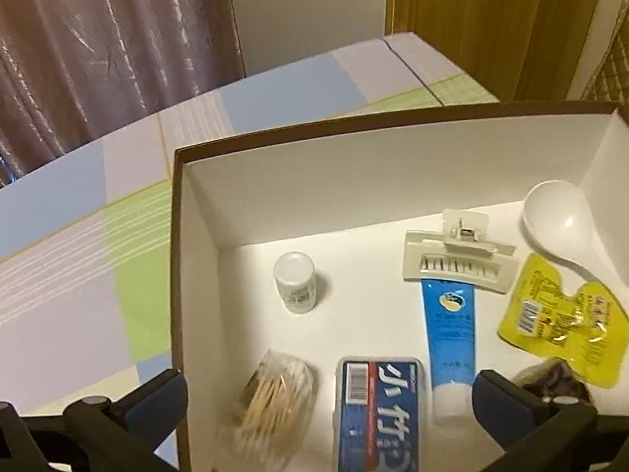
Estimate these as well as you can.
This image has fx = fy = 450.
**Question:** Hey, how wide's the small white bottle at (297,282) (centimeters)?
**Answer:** approx. 2.8 centimeters

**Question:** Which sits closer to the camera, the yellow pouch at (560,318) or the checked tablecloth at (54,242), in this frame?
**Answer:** the yellow pouch

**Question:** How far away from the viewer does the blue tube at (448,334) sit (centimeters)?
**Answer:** approx. 30.7 centimeters

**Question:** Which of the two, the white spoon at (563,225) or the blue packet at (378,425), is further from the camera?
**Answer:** the white spoon

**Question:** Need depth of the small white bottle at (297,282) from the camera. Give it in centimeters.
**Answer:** approx. 30.1 centimeters

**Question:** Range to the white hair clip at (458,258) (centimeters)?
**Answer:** approx. 32.5 centimeters

